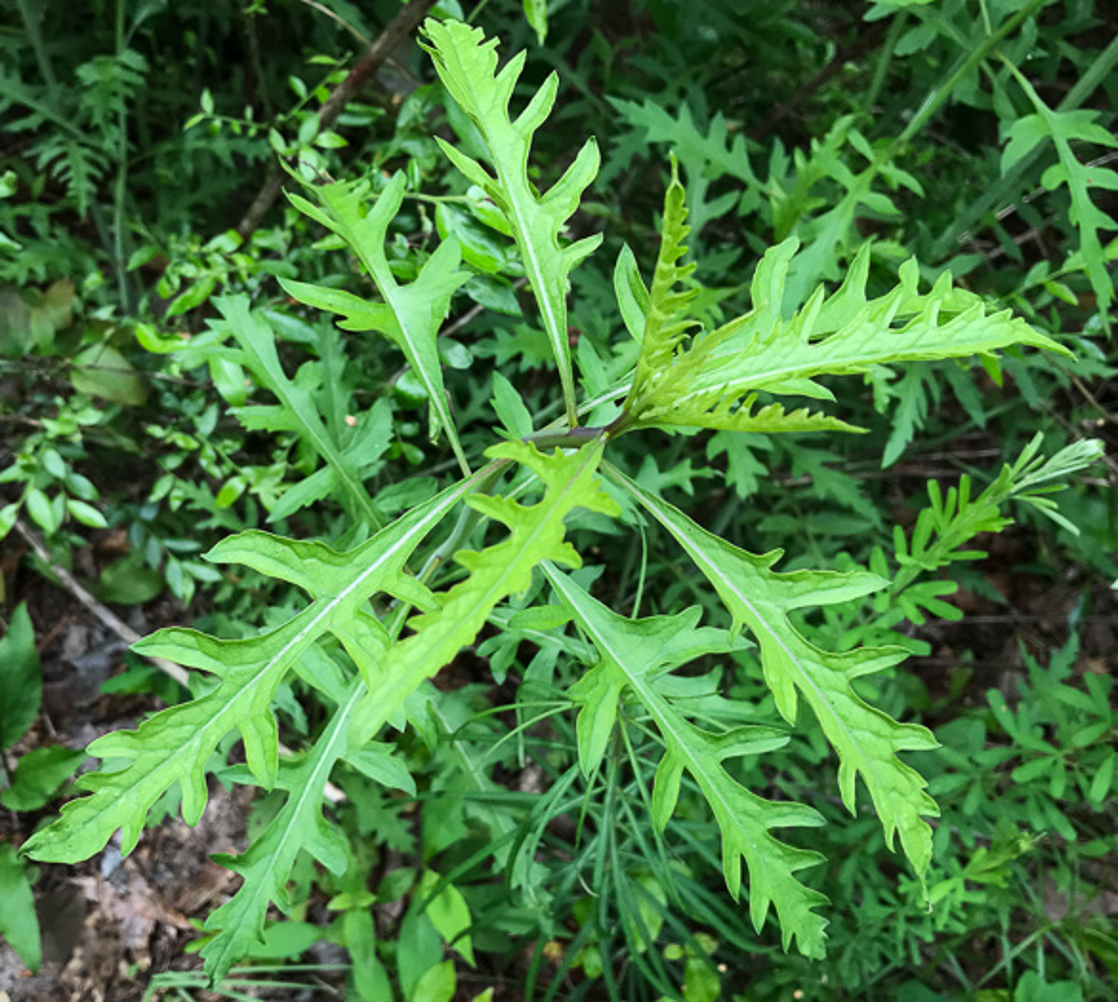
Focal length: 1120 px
As far as I can tell, point 60,772 is four hundred seventy-five millimetres from the camera.
As far as I can tell, the light green new leaf at 239,680 is two hundred ninety-eight millimetres from the camera.
As far as I can tell, the dry stick at 123,626 is four hundred ninety-seven millimetres from the camera.
As far as I can tell, point 449,846 is five hundred twenty-one millimetres from the camera.
As far as I can tell, point 168,855 is five hundred twenty-six millimetres from the camera.
